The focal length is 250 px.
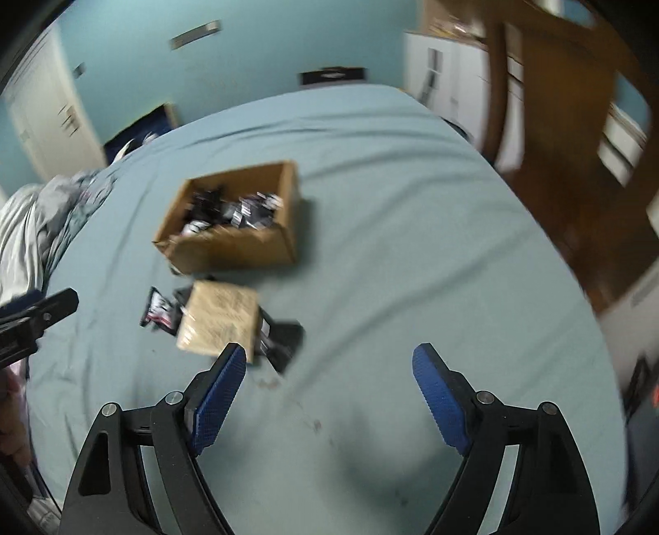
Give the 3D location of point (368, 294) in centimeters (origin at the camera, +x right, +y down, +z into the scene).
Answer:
(4.4, 1.5, 26.9)

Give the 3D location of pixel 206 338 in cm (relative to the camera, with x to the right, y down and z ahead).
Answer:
(-11.4, 5.5, 21.6)

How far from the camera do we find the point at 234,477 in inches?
7.07

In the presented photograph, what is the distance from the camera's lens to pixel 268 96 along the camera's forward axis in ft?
4.308

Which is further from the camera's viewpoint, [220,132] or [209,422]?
[220,132]

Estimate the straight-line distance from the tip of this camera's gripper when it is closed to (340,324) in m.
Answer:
0.126

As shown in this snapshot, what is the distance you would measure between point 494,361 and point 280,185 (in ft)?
1.125

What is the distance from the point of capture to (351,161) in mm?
398

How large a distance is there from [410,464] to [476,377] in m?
0.105

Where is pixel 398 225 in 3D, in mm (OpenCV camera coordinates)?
(91, -69, 314)

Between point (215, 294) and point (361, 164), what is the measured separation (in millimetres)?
304

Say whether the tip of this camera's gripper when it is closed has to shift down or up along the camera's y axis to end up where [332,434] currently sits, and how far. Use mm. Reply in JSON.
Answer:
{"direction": "down", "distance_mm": 104}

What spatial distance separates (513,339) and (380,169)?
1.040ft

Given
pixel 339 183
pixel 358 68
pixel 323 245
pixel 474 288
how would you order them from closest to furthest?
pixel 474 288 → pixel 323 245 → pixel 339 183 → pixel 358 68

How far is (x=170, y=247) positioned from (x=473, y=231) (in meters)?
0.370

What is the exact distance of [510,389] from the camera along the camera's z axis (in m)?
0.192

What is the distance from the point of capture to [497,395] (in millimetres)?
193

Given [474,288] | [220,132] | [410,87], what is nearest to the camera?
[474,288]

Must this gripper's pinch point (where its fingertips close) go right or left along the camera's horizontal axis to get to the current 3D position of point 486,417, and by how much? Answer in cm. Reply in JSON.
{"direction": "right", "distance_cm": 4.9}

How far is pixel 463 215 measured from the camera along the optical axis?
314mm

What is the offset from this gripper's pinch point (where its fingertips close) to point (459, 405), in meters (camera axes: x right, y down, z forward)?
(0.042, 0.004, -0.062)

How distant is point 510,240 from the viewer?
28.5 centimetres

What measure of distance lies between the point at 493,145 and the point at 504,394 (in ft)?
1.604

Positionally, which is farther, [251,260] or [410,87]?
[410,87]

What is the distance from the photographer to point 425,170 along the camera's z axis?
0.372m

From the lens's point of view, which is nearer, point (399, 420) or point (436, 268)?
point (399, 420)

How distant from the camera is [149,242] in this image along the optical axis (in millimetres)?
360
